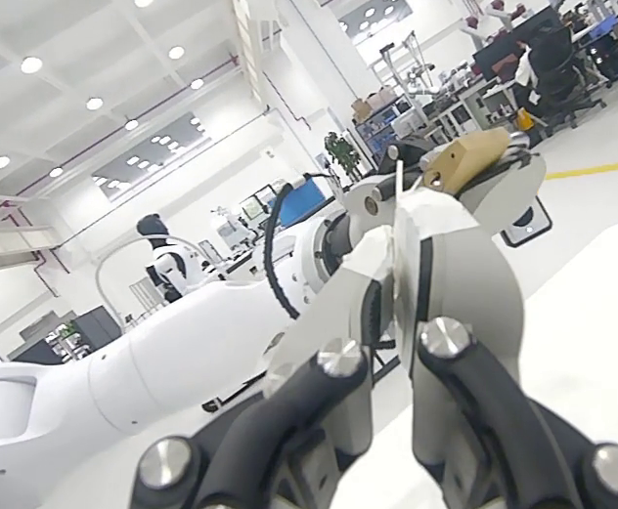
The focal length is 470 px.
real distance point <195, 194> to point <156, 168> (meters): 0.67
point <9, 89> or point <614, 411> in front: point <614, 411>
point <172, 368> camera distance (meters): 0.47
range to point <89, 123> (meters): 5.89
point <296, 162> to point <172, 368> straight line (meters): 6.12
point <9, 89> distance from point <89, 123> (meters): 1.35
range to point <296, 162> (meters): 6.43
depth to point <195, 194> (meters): 6.31
